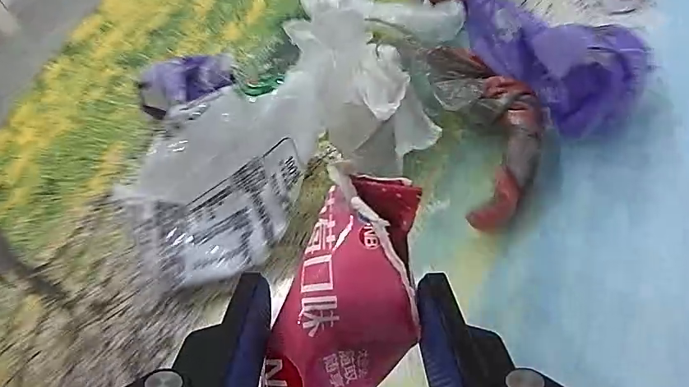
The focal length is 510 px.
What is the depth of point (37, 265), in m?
0.245
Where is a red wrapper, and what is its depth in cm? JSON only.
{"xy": [348, 320], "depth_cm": 10.3}
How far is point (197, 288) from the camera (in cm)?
21.0
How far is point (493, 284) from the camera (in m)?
0.176
